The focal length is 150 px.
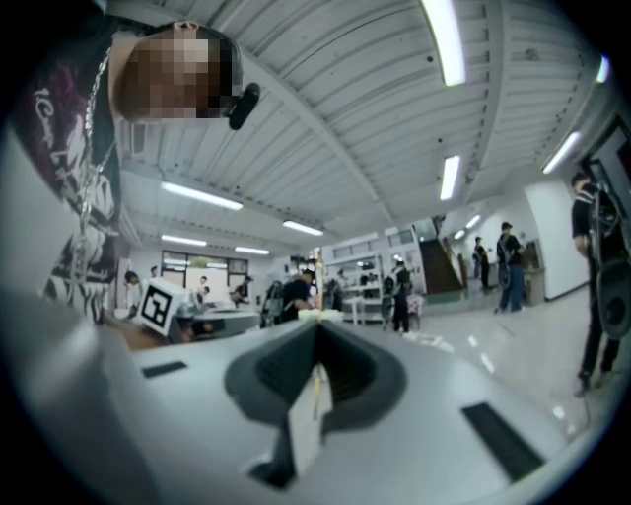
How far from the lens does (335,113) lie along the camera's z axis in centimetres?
124.6

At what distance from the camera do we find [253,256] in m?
5.312

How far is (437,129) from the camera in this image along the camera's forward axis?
1.284m

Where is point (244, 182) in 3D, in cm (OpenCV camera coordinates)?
(-124.7, -107.5, 216.4)

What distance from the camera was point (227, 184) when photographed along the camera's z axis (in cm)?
212.9

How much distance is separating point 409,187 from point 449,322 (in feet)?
9.960

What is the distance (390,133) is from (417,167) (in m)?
0.940

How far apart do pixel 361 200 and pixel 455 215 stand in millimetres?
3675

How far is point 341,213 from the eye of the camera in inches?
137.40

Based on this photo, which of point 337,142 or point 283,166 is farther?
point 283,166

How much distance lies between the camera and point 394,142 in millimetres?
1595

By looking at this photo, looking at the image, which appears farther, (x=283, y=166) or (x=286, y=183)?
(x=286, y=183)

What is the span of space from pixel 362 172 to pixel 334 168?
0.422m

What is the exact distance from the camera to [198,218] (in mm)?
2943

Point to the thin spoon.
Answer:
[317, 390]

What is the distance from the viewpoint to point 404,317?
8.337 ft

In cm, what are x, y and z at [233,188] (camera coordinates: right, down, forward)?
(-149.0, -102.2, 223.4)

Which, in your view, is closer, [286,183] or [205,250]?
[286,183]
